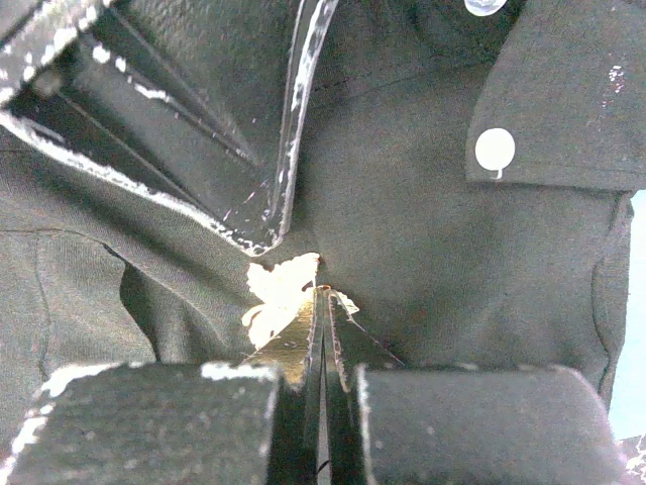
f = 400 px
**For the brooch located at (280, 296) and the white button located at (495, 150), whose distance to the camera is larger? Format: JSON**
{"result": "brooch"}

**The spot at pixel (147, 194) — depth? Give it in millimeters. Format: JSON**
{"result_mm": 100}

**What distance separates the spot at pixel (219, 29) from the camera? Give it in millimeters. Format: JSON**
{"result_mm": 81}

